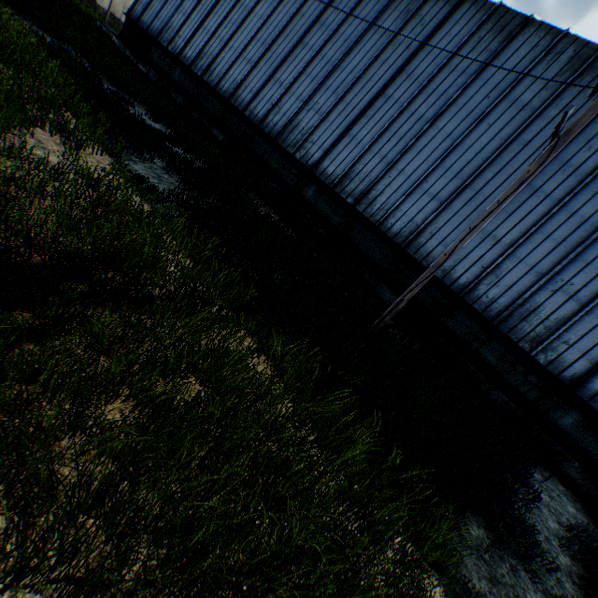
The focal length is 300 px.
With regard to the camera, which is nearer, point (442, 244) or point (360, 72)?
point (442, 244)

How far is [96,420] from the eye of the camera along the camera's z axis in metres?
2.53

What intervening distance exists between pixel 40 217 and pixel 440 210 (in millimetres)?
12319

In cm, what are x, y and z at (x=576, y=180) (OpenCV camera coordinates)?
(964, -411, 1041)

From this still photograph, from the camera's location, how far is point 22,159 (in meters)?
4.34

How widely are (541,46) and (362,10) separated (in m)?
8.11

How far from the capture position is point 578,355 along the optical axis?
9742 millimetres

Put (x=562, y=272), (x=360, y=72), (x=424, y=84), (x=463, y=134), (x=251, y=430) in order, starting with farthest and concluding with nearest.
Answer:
(x=360, y=72) → (x=424, y=84) → (x=463, y=134) → (x=562, y=272) → (x=251, y=430)

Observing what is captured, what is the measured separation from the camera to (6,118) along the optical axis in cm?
493

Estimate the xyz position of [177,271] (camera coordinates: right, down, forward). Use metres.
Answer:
(-1.90, -0.43, 4.66)

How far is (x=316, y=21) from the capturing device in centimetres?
1528

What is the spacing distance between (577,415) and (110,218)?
13.8m

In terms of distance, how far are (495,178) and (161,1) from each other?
24433 millimetres

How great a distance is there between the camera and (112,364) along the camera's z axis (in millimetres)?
2551

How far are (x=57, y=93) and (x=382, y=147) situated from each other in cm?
1130

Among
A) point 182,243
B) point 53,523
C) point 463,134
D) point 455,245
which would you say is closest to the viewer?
point 53,523

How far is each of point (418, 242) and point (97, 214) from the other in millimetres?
10888

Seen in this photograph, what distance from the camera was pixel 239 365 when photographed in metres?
3.40

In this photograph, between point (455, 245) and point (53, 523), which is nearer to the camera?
point (53, 523)

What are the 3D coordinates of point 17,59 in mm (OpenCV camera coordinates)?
(-7037, -5987, 7469)

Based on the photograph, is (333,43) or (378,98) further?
(333,43)

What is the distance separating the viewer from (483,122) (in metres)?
11.8

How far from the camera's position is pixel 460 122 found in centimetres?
1206
